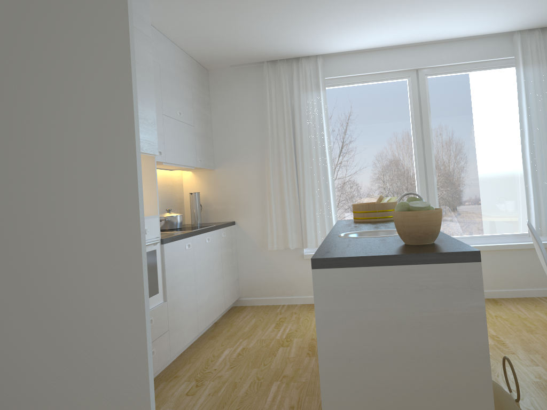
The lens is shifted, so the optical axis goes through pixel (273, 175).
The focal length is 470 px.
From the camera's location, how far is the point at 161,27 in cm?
404

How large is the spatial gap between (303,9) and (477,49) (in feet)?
7.16

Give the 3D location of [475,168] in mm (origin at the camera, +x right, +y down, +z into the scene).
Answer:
(2141, -72, 5006)

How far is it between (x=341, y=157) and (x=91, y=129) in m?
4.43

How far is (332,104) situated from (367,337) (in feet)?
12.6

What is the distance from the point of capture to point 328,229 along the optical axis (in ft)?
16.7

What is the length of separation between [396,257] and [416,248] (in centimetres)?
17

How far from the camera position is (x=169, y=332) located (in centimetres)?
335

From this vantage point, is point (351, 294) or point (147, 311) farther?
point (351, 294)

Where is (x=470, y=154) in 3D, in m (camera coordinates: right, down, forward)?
(2.09, -0.22, 5.02)

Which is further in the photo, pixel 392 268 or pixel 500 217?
pixel 500 217

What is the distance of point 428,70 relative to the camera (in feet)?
16.7

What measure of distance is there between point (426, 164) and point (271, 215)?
1761 millimetres

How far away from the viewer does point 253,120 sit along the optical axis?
17.6 ft

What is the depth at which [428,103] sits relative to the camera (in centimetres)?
510

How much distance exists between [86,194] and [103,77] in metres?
0.24

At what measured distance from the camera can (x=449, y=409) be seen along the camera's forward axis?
5.47 ft

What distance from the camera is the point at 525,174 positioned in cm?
480

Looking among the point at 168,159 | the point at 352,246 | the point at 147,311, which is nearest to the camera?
the point at 147,311

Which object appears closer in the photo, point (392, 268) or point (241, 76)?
point (392, 268)

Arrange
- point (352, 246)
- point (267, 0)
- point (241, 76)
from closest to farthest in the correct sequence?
point (352, 246) < point (267, 0) < point (241, 76)

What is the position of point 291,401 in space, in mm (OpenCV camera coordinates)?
(107, 1314, 2740)

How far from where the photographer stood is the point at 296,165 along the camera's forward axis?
5.21 m
